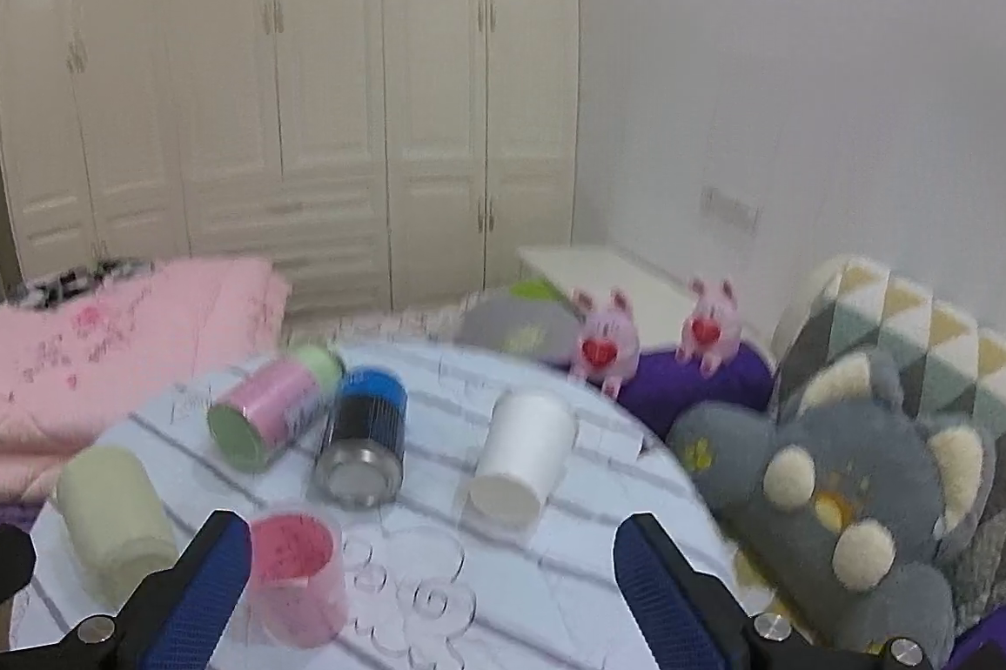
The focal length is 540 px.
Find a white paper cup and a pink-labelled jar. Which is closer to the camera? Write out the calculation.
White paper cup: pixel (533, 428), depth ≈ 38.6 cm
Pink-labelled jar: pixel (282, 397), depth ≈ 44.1 cm
Comparison: 38.6 < 44.1
Closer: white paper cup
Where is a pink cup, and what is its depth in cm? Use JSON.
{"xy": [297, 593], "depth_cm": 25.6}
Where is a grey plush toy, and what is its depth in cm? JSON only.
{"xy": [853, 503], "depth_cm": 55.5}
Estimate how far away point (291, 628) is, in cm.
27.4
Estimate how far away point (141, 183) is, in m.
1.75
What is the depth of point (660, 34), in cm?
133.4
